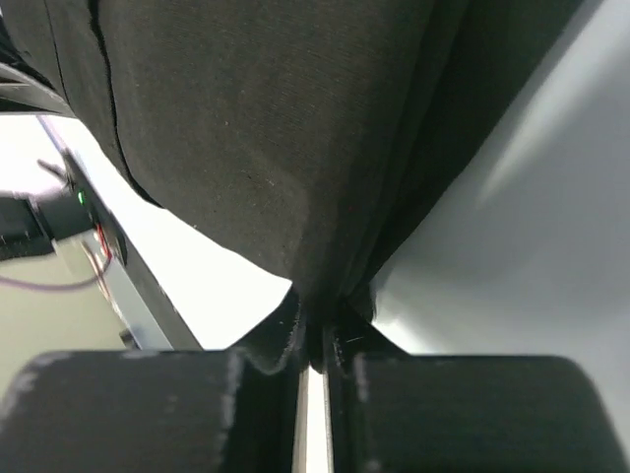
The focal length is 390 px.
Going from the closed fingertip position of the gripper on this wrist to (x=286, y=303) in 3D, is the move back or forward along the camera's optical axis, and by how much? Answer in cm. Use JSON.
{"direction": "back", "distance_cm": 3.7}

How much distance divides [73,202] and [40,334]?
1129 millimetres

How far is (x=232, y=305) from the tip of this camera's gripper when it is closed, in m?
0.16

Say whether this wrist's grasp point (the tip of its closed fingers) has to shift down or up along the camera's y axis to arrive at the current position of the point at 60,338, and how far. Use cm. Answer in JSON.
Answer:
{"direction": "down", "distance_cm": 38.1}

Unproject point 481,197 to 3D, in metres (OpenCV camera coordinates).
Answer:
(0.042, -0.009, 0.097)

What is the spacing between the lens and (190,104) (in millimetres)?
126

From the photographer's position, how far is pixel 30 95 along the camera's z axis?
0.26 meters

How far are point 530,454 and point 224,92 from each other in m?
0.11

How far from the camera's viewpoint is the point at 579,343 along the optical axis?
96mm

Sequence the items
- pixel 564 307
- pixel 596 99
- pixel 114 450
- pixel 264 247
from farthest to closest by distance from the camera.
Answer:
pixel 264 247 > pixel 564 307 > pixel 596 99 > pixel 114 450

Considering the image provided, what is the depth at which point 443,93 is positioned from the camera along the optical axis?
8.6cm

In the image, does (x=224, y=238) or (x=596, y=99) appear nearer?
(x=596, y=99)

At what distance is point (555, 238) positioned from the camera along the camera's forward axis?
8.8cm

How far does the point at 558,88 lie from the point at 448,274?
59mm

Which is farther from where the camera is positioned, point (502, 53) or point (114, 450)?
point (502, 53)

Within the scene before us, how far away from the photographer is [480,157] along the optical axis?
93 mm

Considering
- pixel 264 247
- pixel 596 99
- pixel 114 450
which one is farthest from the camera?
pixel 264 247

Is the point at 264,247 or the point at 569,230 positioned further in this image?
the point at 264,247

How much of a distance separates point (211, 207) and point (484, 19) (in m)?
0.11

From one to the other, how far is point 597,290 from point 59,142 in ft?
2.27

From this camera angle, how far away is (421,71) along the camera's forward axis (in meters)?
0.08

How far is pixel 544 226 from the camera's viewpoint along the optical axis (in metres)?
0.09

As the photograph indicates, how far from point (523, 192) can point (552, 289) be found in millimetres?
26

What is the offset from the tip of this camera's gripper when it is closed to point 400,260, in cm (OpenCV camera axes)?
(3.0, -0.8, -2.0)

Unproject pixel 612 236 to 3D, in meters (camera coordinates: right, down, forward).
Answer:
(0.063, 0.001, 0.079)

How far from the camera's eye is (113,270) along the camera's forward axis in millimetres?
661

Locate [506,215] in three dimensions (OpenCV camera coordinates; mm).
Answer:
(47, -4, 94)
